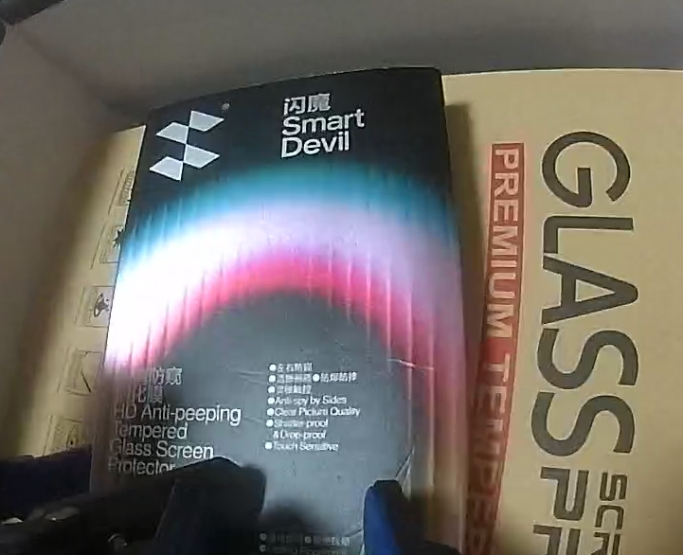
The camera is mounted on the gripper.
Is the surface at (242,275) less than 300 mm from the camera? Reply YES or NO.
YES
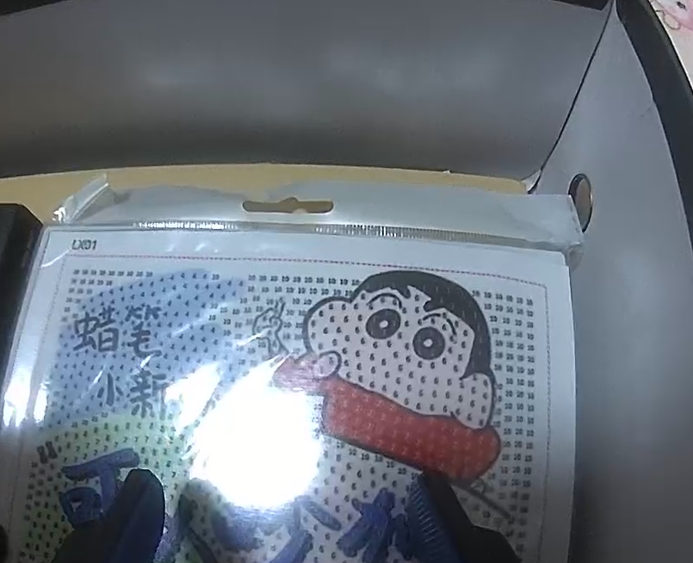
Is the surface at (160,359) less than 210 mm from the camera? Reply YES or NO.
YES
